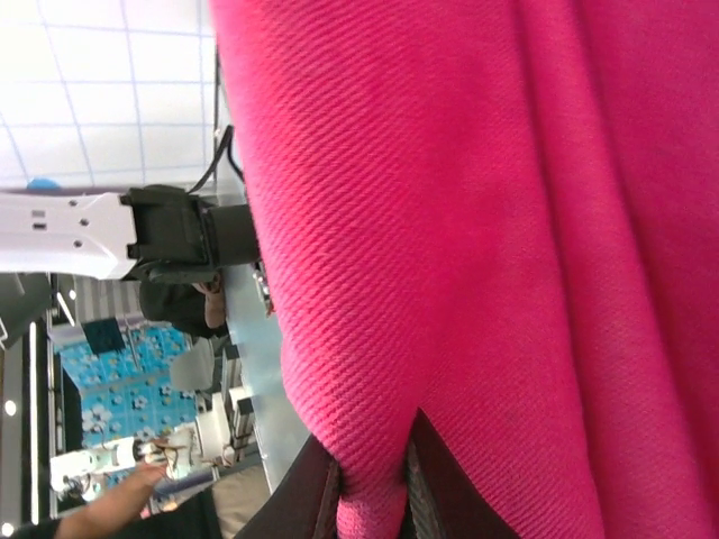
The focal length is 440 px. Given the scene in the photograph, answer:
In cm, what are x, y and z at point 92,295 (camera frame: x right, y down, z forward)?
(-207.0, 19.0, 333.6)

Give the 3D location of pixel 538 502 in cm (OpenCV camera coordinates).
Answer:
(4.0, 5.3, 10.0)

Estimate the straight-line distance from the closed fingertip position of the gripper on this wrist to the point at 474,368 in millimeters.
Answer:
28

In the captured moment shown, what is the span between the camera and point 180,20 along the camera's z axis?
0.57 m

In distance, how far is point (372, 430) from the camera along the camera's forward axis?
0.07 m

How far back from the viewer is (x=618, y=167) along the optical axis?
0.407ft

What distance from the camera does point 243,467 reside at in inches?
41.14

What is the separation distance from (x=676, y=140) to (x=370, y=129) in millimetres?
92

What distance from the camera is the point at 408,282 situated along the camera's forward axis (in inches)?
3.09

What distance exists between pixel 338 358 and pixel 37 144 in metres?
0.76

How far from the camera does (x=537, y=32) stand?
12.2cm

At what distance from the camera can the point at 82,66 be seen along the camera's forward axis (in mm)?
570

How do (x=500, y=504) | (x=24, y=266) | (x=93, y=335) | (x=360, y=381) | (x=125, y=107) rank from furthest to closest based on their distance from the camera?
(x=93, y=335)
(x=125, y=107)
(x=24, y=266)
(x=500, y=504)
(x=360, y=381)

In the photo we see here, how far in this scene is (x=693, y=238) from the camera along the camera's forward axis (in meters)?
0.12

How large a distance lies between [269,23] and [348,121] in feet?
0.07

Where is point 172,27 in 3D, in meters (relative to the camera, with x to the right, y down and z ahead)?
(-0.250, -0.317, 0.569)

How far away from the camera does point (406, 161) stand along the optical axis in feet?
0.26

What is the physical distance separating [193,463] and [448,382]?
1.07m

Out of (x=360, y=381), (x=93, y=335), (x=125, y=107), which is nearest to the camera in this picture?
(x=360, y=381)

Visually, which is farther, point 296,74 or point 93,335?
point 93,335

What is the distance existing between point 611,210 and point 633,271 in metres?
0.02

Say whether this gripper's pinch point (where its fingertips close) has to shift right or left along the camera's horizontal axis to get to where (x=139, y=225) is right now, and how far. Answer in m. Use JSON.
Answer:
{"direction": "left", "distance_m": 0.199}

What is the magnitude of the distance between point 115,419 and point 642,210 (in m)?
4.17

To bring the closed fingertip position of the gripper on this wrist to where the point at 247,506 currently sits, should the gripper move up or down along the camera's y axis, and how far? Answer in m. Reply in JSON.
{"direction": "down", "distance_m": 0.443}

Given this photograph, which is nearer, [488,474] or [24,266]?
[488,474]

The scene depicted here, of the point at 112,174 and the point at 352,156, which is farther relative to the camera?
the point at 112,174

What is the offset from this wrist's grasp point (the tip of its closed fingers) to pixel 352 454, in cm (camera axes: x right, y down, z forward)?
(-0.4, -0.5, -2.5)
